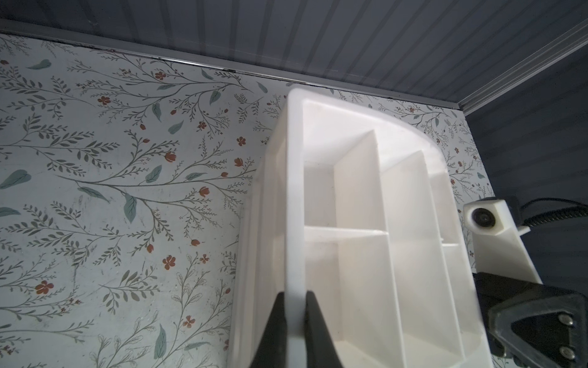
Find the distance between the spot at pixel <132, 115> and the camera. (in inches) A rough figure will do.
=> 13 inches
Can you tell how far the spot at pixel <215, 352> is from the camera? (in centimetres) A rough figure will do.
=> 28 centimetres
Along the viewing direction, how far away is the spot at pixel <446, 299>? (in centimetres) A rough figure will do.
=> 16 centimetres
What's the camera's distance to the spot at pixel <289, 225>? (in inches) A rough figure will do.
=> 4 inches
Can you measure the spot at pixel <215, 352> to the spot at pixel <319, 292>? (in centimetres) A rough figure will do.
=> 20 centimetres
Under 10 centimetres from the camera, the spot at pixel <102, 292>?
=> nope
